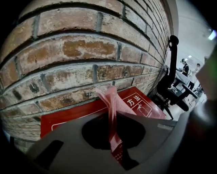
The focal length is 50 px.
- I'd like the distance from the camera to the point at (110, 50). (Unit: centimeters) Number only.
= 10.6
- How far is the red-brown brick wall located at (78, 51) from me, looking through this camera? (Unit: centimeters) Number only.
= 7.5
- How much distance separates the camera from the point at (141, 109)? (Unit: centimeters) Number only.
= 13.4
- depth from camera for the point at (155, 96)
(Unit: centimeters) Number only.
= 90.1
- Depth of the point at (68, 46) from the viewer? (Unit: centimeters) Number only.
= 6.2
